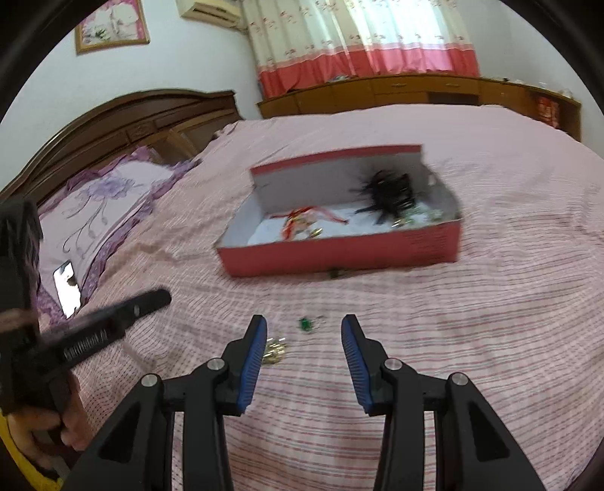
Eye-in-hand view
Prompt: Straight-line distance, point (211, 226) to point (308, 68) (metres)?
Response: 2.297

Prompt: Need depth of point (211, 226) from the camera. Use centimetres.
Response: 40.1

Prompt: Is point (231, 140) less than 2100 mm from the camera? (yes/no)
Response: yes

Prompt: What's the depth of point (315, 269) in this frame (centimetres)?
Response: 24.1

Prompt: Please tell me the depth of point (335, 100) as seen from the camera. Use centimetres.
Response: 174.8

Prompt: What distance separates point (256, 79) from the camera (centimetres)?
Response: 185.2

